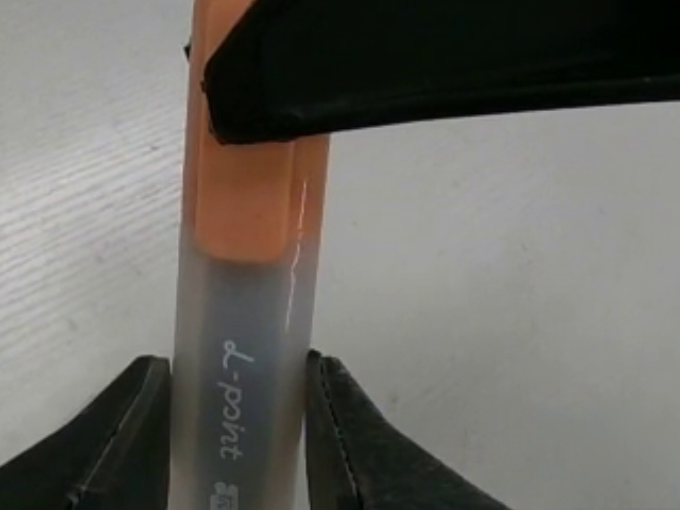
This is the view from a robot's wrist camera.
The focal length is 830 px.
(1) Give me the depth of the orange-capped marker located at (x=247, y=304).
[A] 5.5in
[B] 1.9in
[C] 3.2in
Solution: [A] 5.5in
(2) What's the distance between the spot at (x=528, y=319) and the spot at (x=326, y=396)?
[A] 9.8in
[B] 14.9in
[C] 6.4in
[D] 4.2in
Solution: [A] 9.8in
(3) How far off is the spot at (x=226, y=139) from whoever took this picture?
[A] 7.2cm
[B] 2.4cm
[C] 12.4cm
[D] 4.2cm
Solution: [C] 12.4cm
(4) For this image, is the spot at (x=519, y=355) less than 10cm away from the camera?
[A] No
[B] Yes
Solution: [A] No
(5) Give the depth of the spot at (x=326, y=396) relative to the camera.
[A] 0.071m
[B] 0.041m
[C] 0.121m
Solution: [C] 0.121m
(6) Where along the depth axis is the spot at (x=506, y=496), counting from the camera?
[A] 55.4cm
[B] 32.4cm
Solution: [B] 32.4cm
